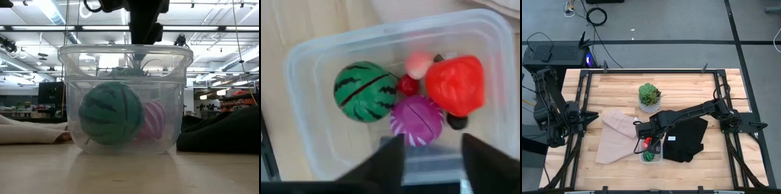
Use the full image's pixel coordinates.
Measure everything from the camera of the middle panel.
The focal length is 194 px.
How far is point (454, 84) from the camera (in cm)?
15.7
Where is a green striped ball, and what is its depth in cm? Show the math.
Pixel: (365, 90)
Edge pixels: (337, 76), (392, 107)
Span in the image = sqrt((392 - 337)^2 + (107 - 76)^2) = 63 px
Real span ≈ 5.6 cm
Depth = focal length * real span / span in the image = 194 * 5.6 / 63 = 17.2 cm
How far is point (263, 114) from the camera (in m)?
0.25
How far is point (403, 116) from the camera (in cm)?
17.7
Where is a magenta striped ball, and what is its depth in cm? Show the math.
Pixel: (418, 120)
Edge pixels: (396, 104), (437, 137)
Span in the image = sqrt((437 - 396)^2 + (137 - 104)^2) = 53 px
Real span ≈ 4.9 cm
Depth = focal length * real span / span in the image = 194 * 4.9 / 53 = 17.9 cm
